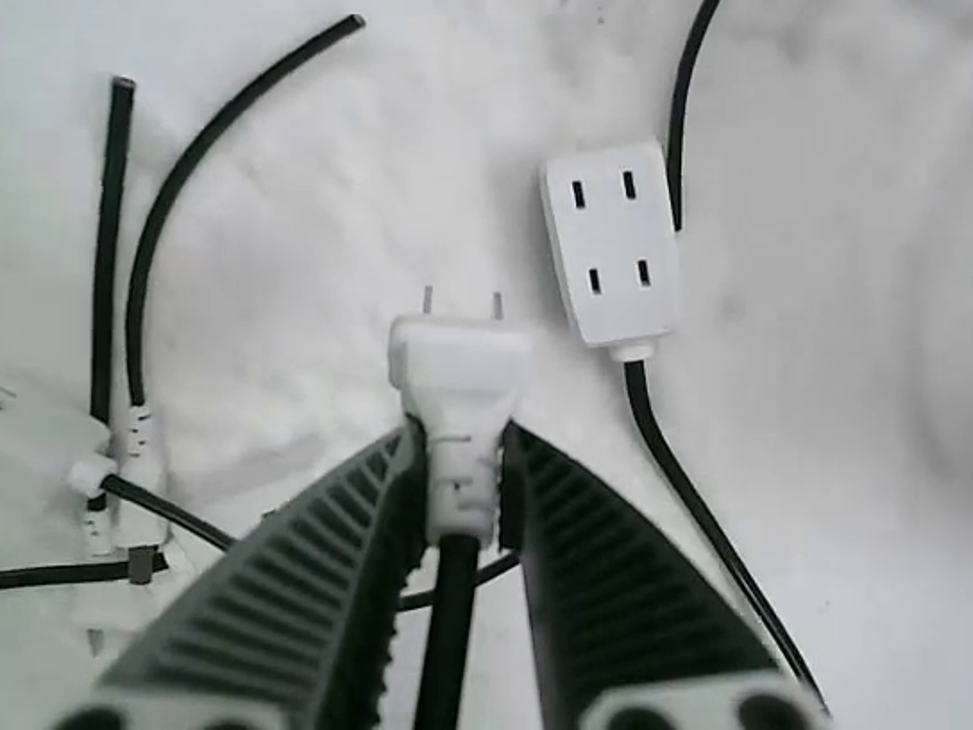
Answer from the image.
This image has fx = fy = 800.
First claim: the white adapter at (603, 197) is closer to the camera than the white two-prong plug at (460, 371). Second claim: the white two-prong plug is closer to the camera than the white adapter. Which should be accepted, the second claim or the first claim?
the second claim
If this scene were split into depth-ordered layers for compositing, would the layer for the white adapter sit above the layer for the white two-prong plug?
no
